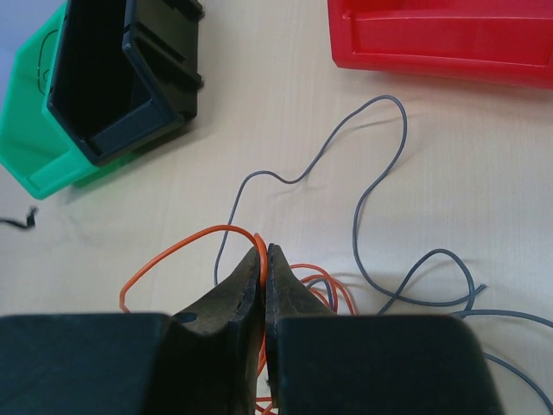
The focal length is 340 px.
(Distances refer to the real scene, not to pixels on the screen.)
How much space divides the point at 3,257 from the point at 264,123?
1.502 feet

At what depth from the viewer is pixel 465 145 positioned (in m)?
0.174

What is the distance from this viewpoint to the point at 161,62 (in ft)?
0.925

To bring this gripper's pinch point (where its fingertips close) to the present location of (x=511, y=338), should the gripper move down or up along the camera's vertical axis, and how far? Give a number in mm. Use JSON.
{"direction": "down", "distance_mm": 35}

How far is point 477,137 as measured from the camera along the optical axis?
17.2cm

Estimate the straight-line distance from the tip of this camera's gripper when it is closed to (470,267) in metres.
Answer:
0.096

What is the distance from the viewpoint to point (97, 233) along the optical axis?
35.2 centimetres

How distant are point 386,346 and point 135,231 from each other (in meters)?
0.316

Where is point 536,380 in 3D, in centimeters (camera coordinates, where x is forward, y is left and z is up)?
(13.6, -10.4, -6.9)

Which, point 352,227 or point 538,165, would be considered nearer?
point 538,165

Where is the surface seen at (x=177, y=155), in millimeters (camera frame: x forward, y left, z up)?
(309, 91, 49)

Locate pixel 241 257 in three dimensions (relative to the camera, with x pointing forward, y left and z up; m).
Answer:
(0.237, 0.025, -0.033)

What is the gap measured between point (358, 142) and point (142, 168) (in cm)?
22.2

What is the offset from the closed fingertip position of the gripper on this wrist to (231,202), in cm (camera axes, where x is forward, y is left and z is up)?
(10.6, 3.0, 2.5)

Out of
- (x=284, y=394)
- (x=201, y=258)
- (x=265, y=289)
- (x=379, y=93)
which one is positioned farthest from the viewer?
(x=201, y=258)

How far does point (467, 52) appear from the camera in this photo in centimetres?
15.0

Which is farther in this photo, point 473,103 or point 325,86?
point 325,86

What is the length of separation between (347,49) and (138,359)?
0.194 meters

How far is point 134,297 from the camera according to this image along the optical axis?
0.290 m

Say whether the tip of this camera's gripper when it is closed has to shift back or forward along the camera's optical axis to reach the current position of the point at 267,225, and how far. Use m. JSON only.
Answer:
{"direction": "forward", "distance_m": 0.082}

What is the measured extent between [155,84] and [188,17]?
0.117 metres

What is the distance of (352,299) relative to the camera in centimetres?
18.6

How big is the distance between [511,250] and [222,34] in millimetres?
293

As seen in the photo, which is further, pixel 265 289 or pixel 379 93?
pixel 379 93

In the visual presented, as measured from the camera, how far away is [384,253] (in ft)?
0.599

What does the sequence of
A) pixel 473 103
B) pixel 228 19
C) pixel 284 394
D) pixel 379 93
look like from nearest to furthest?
pixel 284 394 < pixel 473 103 < pixel 379 93 < pixel 228 19

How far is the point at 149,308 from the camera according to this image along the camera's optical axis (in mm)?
277
